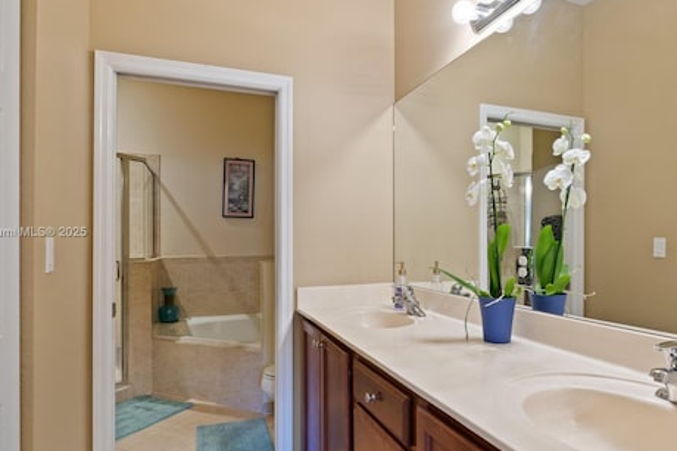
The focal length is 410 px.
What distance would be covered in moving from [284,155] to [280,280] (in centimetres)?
62

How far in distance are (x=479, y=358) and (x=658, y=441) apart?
0.43 m

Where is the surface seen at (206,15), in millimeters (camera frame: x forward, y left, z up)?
(2000, 608, 982)

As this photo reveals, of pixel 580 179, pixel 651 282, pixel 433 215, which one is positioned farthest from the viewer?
pixel 433 215

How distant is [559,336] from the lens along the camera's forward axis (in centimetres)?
118

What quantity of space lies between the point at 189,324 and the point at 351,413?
2.40 metres

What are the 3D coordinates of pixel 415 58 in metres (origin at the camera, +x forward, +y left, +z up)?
(2.08, -0.40, 0.85)

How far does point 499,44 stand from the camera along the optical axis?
60.5 inches

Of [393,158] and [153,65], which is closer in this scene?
[153,65]

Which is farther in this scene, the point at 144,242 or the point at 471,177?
the point at 144,242

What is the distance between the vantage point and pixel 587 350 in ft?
3.57

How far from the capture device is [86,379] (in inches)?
69.2

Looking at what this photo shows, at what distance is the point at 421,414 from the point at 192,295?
9.77 feet

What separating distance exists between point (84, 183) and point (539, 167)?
5.69 ft

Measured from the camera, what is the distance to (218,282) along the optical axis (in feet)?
11.8

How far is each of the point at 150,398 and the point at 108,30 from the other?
2.44 m

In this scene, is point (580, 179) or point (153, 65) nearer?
point (580, 179)

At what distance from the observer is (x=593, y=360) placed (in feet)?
3.48

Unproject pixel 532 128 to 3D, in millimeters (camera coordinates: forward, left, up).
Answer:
(1345, -658, 325)

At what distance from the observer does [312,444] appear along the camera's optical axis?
186 centimetres

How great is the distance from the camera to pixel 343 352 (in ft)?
4.73

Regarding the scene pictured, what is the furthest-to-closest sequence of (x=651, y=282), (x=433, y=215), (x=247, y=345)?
(x=247, y=345) > (x=433, y=215) > (x=651, y=282)

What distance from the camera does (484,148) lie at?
5.12 ft
